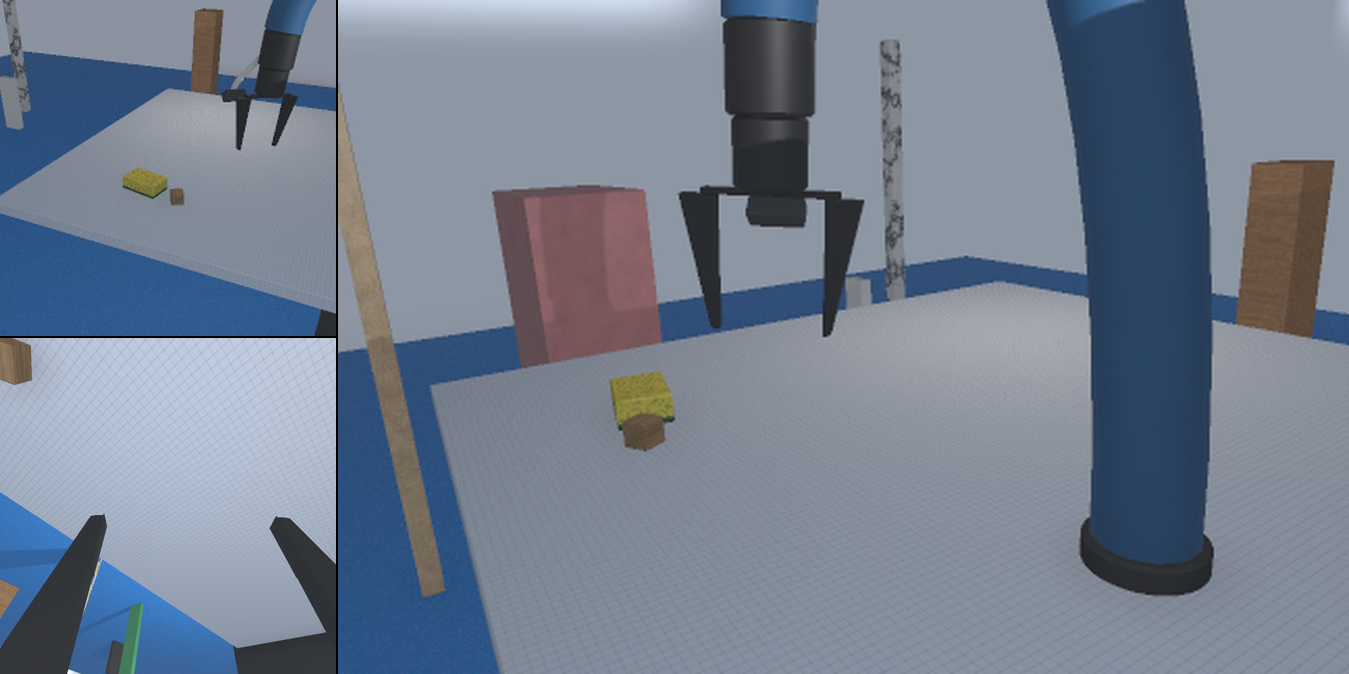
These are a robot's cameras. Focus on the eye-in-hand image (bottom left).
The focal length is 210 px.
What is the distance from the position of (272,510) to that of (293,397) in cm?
14.8

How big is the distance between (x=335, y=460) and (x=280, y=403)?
0.102m

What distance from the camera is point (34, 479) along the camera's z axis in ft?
0.923

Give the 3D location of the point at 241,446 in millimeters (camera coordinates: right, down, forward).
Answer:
(84, -68, 240)

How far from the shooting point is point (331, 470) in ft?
0.835

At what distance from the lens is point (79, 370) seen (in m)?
0.197

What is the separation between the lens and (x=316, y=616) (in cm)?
48.6

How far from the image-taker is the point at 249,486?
0.274 metres

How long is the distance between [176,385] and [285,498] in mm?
201

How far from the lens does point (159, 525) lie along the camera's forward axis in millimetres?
326

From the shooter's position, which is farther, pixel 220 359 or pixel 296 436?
pixel 296 436

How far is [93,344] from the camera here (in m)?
0.184

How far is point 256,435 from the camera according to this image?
0.231 meters

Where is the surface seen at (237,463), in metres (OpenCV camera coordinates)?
(0.085, -0.051, 0.254)

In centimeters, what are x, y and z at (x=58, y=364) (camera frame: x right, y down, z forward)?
(-10.6, -13.8, 19.4)

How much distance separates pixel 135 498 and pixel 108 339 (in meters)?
0.179

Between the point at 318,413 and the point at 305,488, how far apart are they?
94 millimetres

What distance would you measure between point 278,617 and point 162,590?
11.19 inches

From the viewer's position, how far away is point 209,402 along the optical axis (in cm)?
21.2
